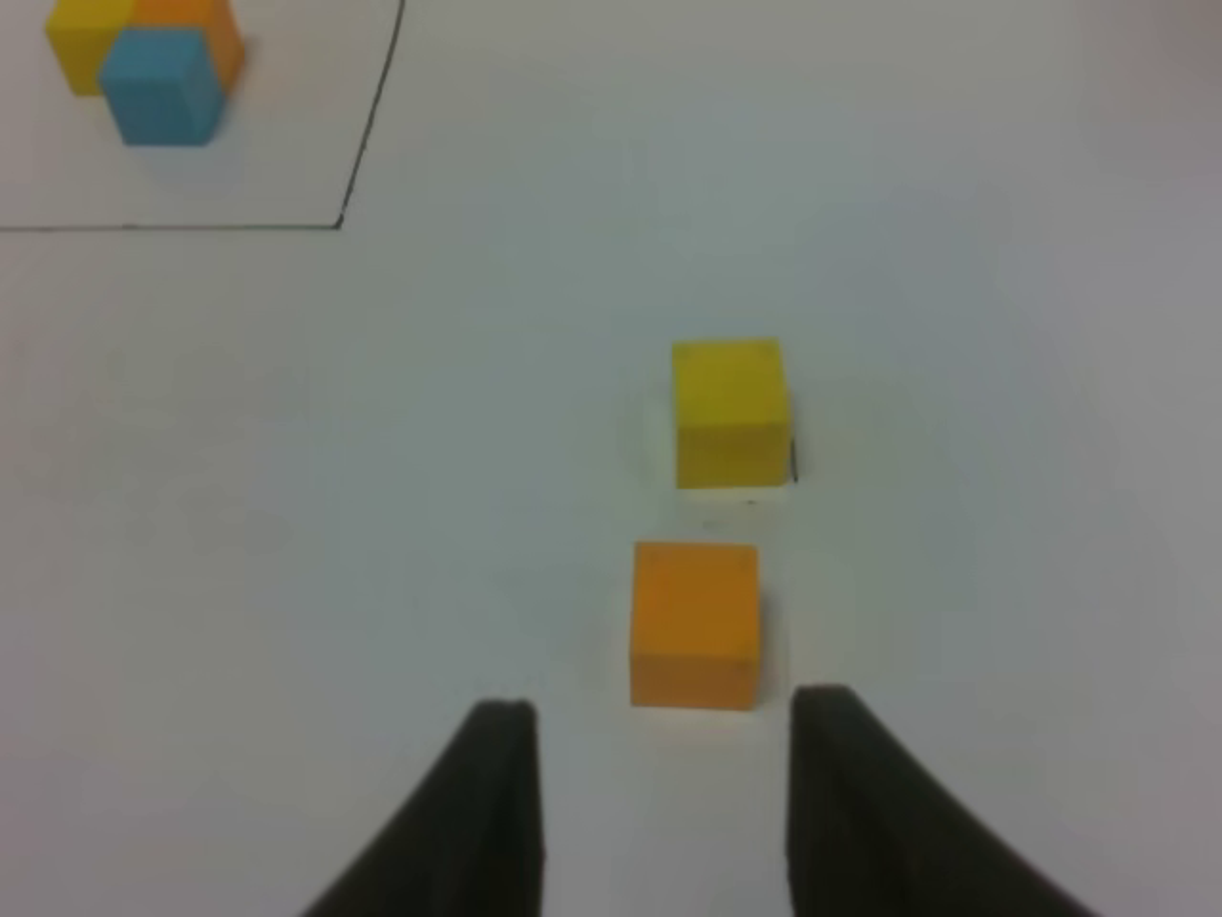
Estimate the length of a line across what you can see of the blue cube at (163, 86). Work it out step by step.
True span ~ 5.4 cm
Endpoints: (102, 86), (220, 86)
Span in the image = 220 - 102 = 118 px
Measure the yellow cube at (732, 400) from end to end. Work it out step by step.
True span ~ 5.4 cm
Endpoints: (730, 340), (735, 485)
Span in the image = sqrt((735 - 730)**2 + (485 - 340)**2) = 145 px
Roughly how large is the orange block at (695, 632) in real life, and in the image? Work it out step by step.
True span ~ 5.3 cm
Endpoints: (693, 706), (698, 546)
Span in the image = sqrt((698 - 693)**2 + (706 - 546)**2) = 160 px
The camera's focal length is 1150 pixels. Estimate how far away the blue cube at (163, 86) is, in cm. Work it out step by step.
Depth = focal length * true span / span in the image = 1150 * 5.4 / 118 = 52.6 cm
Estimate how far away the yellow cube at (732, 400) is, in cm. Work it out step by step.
Depth = focal length * true span / span in the image = 1150 * 5.4 / 145 = 42.8 cm
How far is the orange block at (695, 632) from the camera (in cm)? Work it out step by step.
Depth = focal length * true span / span in the image = 1150 * 5.3 / 160 = 38.1 cm
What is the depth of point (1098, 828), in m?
0.111
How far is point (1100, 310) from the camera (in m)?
0.487
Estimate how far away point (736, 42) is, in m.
0.609
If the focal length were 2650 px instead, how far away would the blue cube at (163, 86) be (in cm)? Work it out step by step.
Depth = focal length * true span / span in the image = 2650 * 5.4 / 118 = 121.3 cm
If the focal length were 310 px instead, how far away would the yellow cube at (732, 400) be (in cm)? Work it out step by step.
Depth = focal length * true span / span in the image = 310 * 5.4 / 145 = 11.5 cm
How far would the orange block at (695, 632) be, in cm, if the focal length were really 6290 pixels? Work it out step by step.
Depth = focal length * true span / span in the image = 6290 * 5.3 / 160 = 208.4 cm
